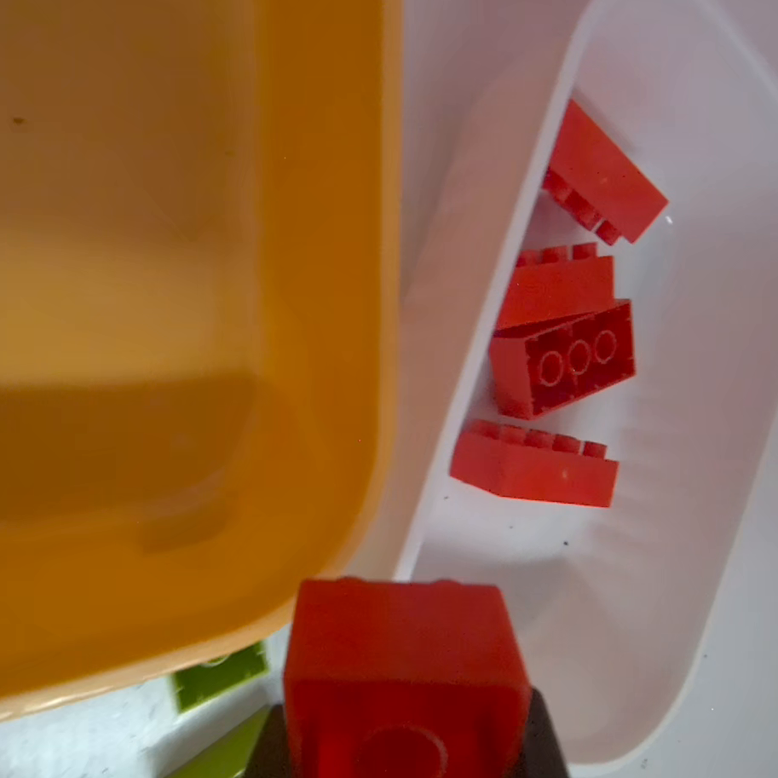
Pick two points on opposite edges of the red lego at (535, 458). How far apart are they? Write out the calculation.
Physical size ~ 2.6 cm
Edge pixels: (528, 499), (541, 430)
Size in pixels = sqrt((541 - 528)**2 + (499 - 430)**2) = 70 px
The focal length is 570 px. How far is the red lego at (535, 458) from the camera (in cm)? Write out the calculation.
Distance from the camera = focal length * physical size / size in pixels = 570 * 2.6 / 70 = 21.2 cm
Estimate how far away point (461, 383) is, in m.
0.157
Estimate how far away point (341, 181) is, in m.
0.153
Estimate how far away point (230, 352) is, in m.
0.189
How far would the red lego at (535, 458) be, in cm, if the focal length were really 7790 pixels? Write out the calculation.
Distance from the camera = focal length * physical size / size in pixels = 7790 * 2.6 / 70 = 289.3 cm
